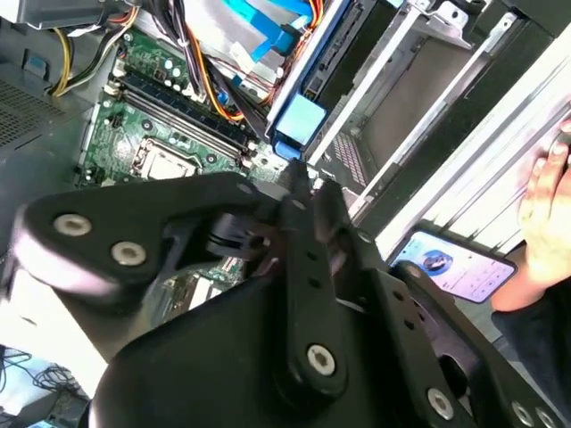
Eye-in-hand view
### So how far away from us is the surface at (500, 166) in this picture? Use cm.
around 39.8cm

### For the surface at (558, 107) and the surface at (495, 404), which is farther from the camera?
the surface at (558, 107)

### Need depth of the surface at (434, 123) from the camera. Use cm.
around 20.6cm

